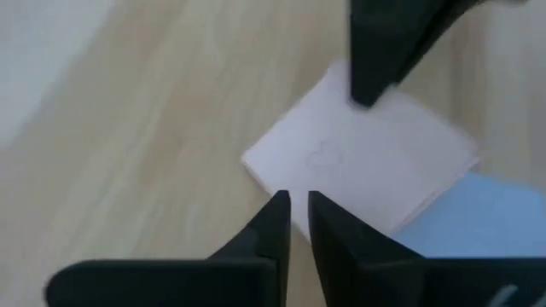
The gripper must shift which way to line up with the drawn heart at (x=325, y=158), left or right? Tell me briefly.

Hmm, right.

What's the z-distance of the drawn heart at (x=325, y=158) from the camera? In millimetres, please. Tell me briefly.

Approximately 128 millimeters.

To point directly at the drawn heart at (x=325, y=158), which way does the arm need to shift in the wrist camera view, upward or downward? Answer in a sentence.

Go up.

